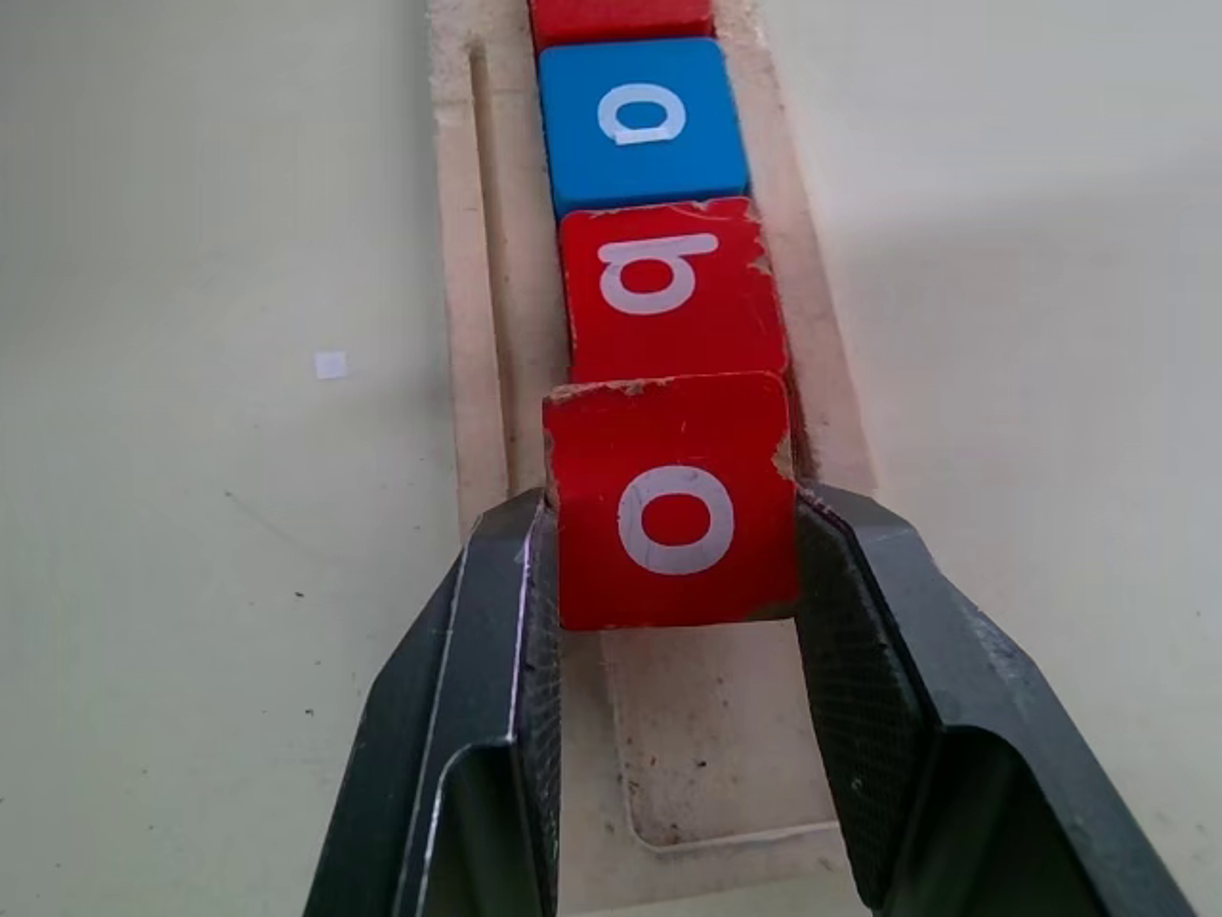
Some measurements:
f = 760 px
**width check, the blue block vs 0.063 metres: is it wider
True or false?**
false

